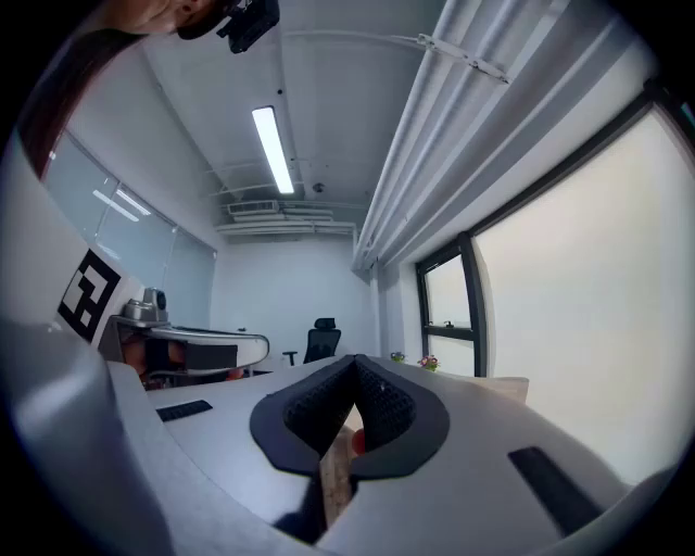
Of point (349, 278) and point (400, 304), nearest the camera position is point (400, 304).
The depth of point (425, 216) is 4.8 feet.
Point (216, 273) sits 9.2 feet from the camera.
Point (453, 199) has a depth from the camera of 3.4 feet.
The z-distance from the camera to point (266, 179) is 7.7 feet.
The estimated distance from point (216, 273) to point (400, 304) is 11.6 feet.
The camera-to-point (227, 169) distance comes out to 6.5 feet.
